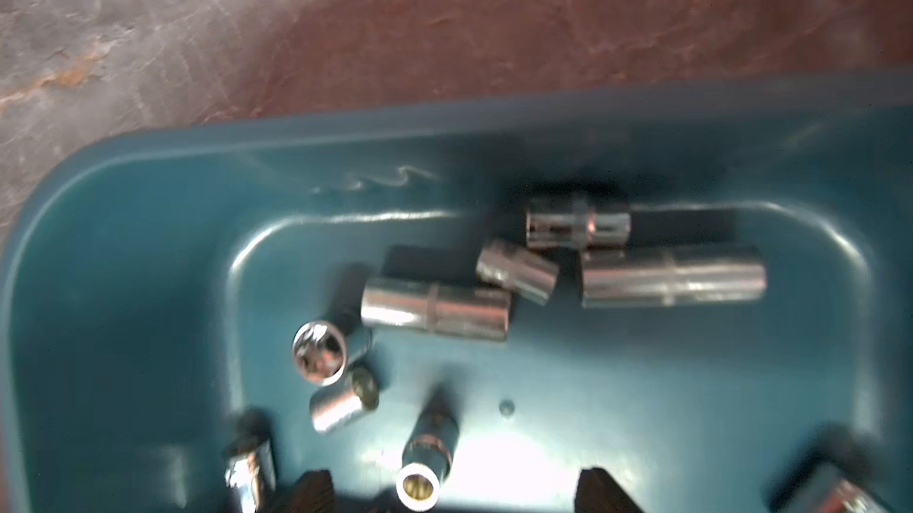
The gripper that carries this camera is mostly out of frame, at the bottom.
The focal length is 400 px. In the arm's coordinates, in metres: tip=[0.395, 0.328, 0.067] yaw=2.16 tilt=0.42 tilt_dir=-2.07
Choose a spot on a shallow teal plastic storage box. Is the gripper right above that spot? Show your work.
Shallow teal plastic storage box: pixel (188, 240)
Where the gripper would land: (477, 406)
Gap right in the image: about -0.092 m
Gap up in the image: about 0.054 m
Image right, in the arm's axes = (cos(yaw), sin(yaw)) = (cos(2.16), sin(2.16)) = (-0.556, 0.831)
Image up, in the arm's axes = (-sin(yaw), cos(yaw)) = (-0.831, -0.556)
Move = gap right * image right + gap up * image up = -0.092 * (-0.556, 0.831) + 0.054 * (-0.831, -0.556) = (0.006, -0.106) m
Goal = tip + move = (0.395, 0.328) + (0.006, -0.106) = (0.401, 0.222) m
Distance to move = sqrt(0.006^2 + (-0.106)^2) = 0.106 m
Lined up (within 0.02 m)? 0.106 >= 0.02, so no
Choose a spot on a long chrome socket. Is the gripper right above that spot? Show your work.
Long chrome socket: pixel (699, 272)
Where the gripper would land: (477, 406)
Gap right in the image: about 0.064 m
Gap up in the image: about 0.047 m
Image right, in the arm's axes = (cos(yaw), sin(yaw)) = (cos(2.16), sin(2.16)) = (-0.556, 0.831)
Image up, in the arm's axes = (-sin(yaw), cos(yaw)) = (-0.831, -0.556)
Move = gap right * image right + gap up * image up = 0.064 * (-0.556, 0.831) + 0.047 * (-0.831, -0.556) = (-0.075, 0.027) m
Goal = tip + move = (0.395, 0.328) + (-0.075, 0.027) = (0.320, 0.355) m
Distance to move = sqrt((-0.075)^2 + 0.027^2) = 0.080 m
Lined up (within 0.02 m)? 0.080 >= 0.02, so no
